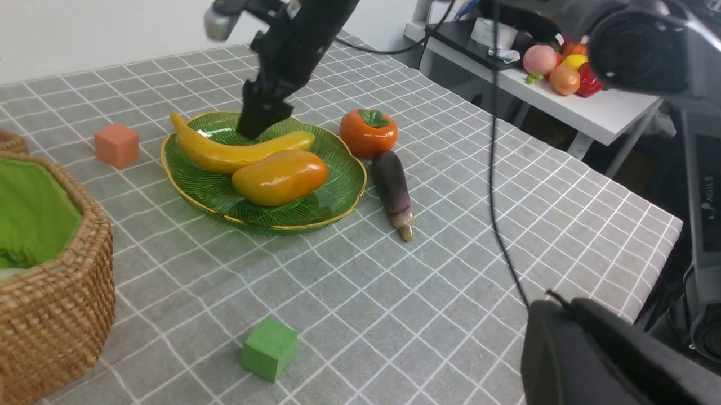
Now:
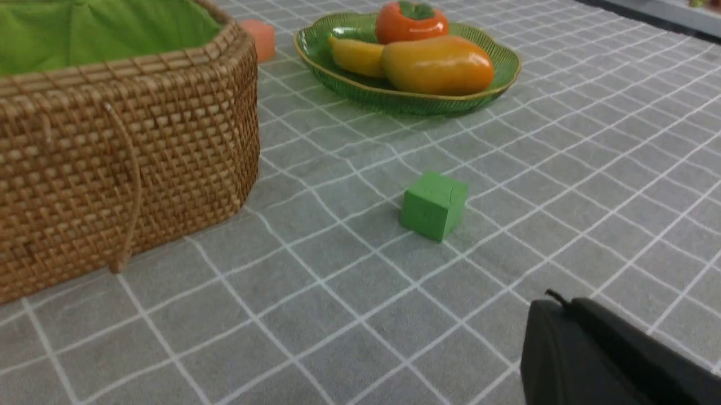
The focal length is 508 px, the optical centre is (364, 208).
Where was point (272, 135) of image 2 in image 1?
[130, 264]
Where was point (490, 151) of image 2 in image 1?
[329, 272]
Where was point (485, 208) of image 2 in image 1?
[316, 341]
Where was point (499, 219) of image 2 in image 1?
[326, 351]
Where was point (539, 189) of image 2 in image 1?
[363, 314]
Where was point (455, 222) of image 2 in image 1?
[287, 362]
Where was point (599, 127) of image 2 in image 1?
[423, 239]
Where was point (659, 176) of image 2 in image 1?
[459, 294]
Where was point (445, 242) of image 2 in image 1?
[277, 382]
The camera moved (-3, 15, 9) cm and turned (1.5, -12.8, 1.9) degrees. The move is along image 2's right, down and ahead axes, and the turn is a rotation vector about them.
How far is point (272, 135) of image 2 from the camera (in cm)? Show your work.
Same point in image 1: (130, 264)
Lens distortion: small
Without the rotation = (130, 264) rotated by (-1.5, 12.8, -1.9) degrees = (258, 278)
Parallax in y = 278 - 135 = 143 px
Pixels from centre = 278 - 208 = 70 px
Depth = (focal length · move down - pixels from centre · move ahead) / parallax = (508 · 15 - 70 · 9) / 143 = (7620 - 630) / 143 = 6990 / 143 = 48.9 cm
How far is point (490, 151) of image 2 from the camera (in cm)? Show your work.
Same point in image 1: (329, 272)
Lens distortion: small
Without the rotation = (329, 272) rotated by (-1.5, 12.8, -1.9) degrees = (446, 286)
Parallax in y = 286 - 151 = 135 px
Pixels from centre = 286 - 208 = 78 px
Depth = (focal length · move down - pixels from centre · move ahead) / parallax = (508 · 15 - 78 · 9) / 135 = (7620 - 702) / 135 = 6918 / 135 = 51.2 cm
